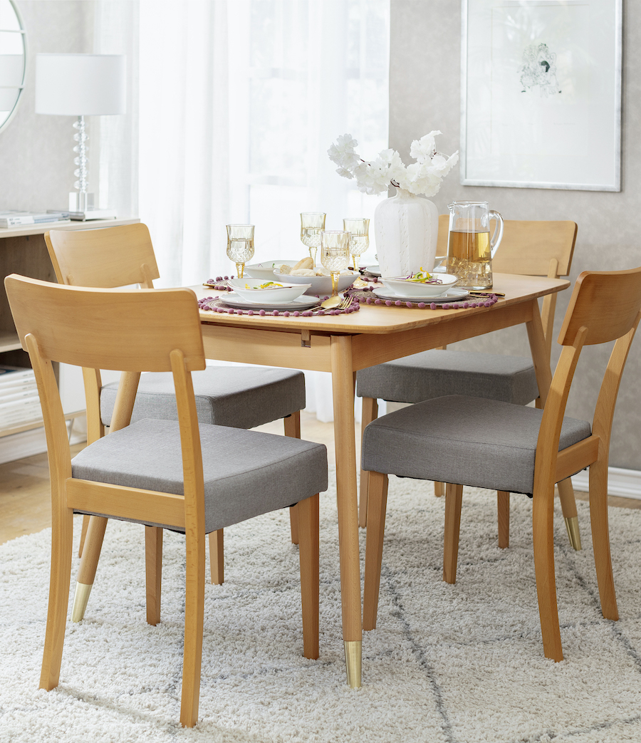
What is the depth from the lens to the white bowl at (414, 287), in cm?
203.1
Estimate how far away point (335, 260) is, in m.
2.090
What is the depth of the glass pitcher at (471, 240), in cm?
226.8
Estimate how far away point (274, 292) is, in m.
1.936
